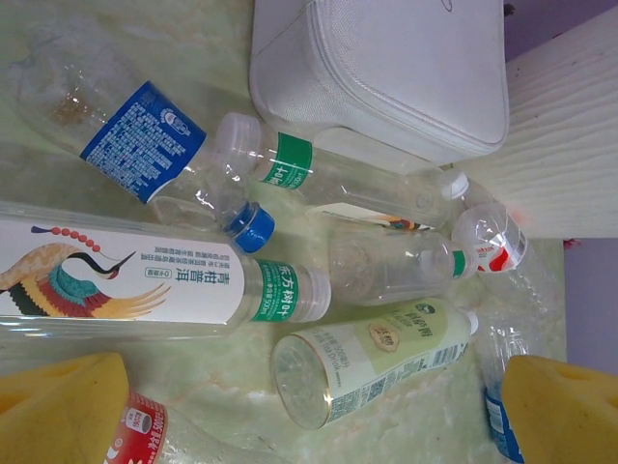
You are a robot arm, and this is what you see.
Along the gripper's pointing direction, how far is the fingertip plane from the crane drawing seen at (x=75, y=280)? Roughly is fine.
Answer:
That'd be 6 centimetres.
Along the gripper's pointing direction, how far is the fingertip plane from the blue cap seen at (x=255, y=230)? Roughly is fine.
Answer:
That'd be 14 centimetres.
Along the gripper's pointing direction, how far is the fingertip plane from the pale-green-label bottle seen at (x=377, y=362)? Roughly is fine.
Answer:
That'd be 12 centimetres.
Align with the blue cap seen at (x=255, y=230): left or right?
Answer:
My answer: left.
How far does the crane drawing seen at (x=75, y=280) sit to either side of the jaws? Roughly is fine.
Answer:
10 centimetres to the left, approximately.
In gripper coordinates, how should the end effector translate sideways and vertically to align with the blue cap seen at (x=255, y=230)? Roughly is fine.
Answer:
In the gripper's own frame, pointing the fingers straight at the blue cap seen at (x=255, y=230) calls for a shift of 4 centimetres to the left and 5 centimetres down.
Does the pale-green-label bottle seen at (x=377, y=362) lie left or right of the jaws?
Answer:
right
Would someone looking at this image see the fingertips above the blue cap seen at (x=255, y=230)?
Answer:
No.
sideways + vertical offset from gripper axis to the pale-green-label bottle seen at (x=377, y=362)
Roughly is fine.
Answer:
It's 4 centimetres to the right and 14 centimetres down.
